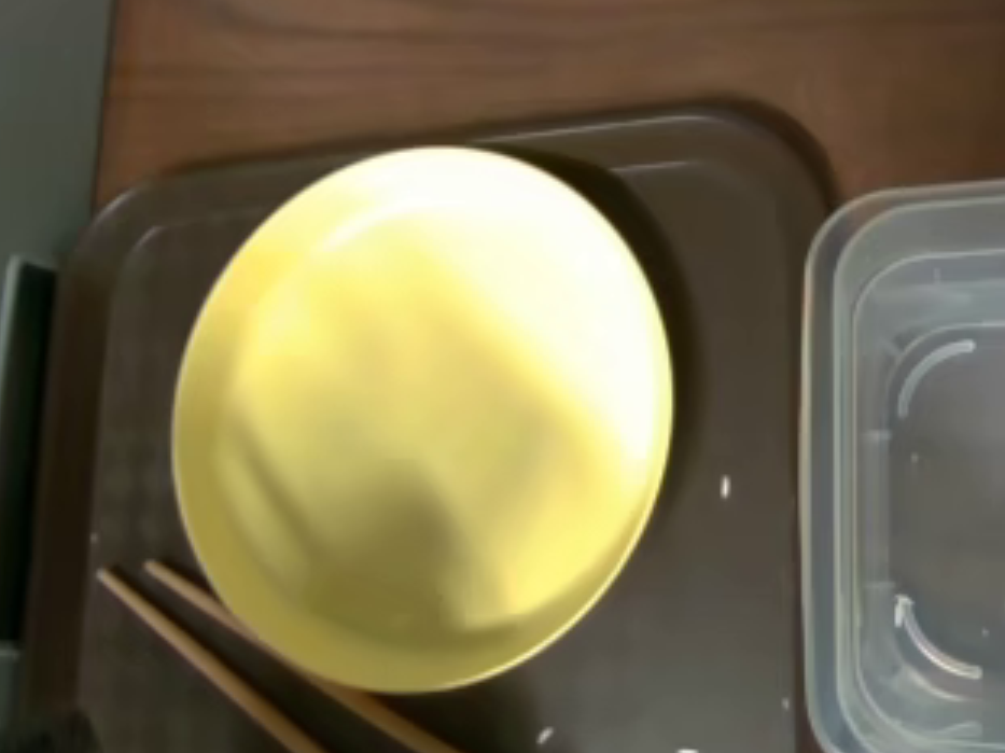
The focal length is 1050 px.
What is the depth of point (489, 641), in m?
0.35
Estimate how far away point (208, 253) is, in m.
0.41
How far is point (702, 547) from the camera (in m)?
0.34
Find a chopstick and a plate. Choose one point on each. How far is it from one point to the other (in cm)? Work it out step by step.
Chopstick: pixel (285, 731), depth ≈ 36.9 cm
Plate: pixel (421, 389), depth ≈ 37.5 cm
Difference in the image plane ≈ 13.0 cm
Depth difference = 37.5 - 36.9 = 0.6 cm
Distance = √(difference in the image plane² + depth difference²) = √(13.0² + 0.6²) = 13.0 cm
